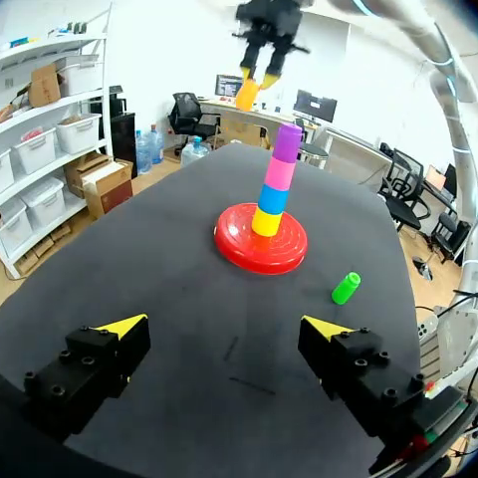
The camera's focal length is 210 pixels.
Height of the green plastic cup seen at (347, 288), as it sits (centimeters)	5
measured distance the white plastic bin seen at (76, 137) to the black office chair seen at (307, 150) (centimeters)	181
